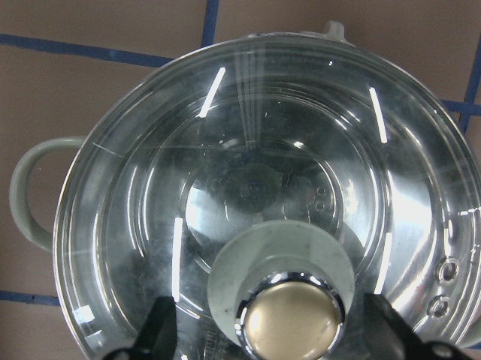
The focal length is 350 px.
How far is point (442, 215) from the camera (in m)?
0.195
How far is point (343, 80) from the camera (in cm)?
18.2
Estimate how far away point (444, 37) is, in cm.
30.4
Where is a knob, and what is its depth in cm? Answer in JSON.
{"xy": [290, 314], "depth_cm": 13.5}
